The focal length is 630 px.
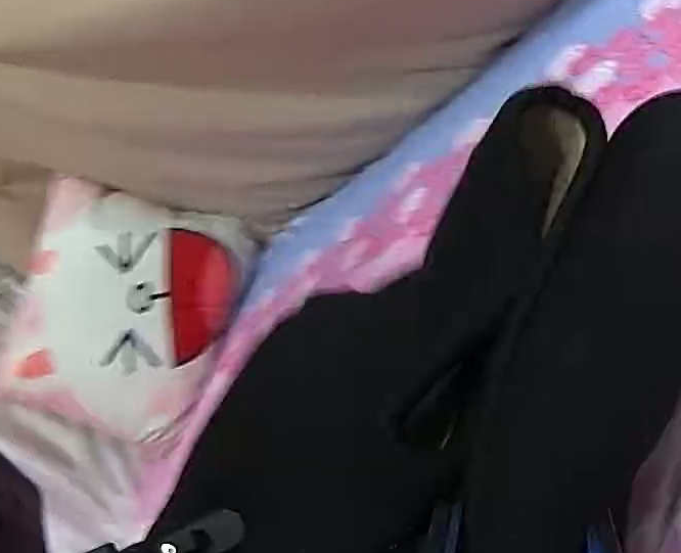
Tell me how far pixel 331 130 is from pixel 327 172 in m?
0.08

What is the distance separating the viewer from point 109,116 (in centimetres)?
67.8

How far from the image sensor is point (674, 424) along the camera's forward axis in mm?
163

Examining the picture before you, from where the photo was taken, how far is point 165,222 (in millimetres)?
866

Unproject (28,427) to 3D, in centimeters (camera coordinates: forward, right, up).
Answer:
(90.2, -51.4, -21.3)

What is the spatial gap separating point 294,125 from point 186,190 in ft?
0.74

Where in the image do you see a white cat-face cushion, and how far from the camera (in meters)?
[129, 309], 0.833 meters

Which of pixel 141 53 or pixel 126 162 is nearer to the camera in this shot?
pixel 141 53

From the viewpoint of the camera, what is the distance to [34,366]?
853 millimetres

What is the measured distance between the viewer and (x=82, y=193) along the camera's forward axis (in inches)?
34.99

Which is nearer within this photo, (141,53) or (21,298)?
(141,53)

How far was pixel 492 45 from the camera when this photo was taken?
1.727 ft

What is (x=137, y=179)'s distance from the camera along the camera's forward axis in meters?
0.83

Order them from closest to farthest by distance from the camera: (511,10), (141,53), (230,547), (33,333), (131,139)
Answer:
1. (230,547)
2. (511,10)
3. (141,53)
4. (131,139)
5. (33,333)

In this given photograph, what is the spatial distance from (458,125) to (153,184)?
0.47 m

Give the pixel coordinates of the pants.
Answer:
[517,309]

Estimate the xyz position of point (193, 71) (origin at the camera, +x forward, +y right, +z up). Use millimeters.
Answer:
(589, -152, 200)

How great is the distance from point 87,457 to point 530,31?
0.86m

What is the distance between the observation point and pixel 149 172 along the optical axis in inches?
31.31
